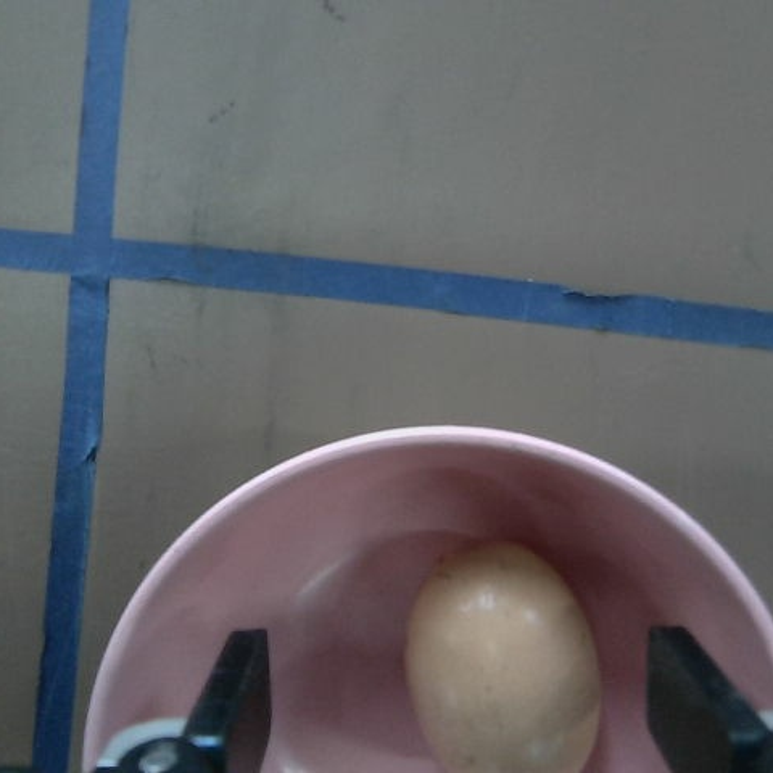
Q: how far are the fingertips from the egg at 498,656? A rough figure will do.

1 centimetre

